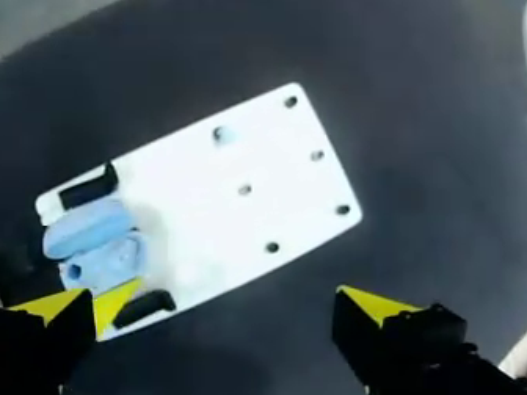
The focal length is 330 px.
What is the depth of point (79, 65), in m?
0.324
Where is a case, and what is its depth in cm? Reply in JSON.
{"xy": [94, 243], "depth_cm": 15.0}
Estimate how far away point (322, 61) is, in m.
0.342
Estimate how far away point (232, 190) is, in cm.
31.1
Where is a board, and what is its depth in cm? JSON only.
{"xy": [218, 190], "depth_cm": 31.0}
